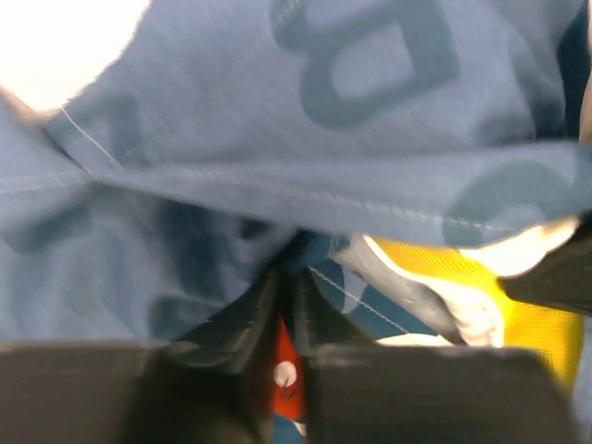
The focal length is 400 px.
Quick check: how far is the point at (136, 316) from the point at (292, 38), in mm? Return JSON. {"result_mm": 104}
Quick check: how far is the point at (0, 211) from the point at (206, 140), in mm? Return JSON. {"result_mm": 70}
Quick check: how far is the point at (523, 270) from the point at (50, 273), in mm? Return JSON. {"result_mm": 156}
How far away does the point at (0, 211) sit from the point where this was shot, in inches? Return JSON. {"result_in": 5.0}
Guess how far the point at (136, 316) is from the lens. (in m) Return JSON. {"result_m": 0.139}
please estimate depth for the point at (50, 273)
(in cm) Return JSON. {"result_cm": 13.6}
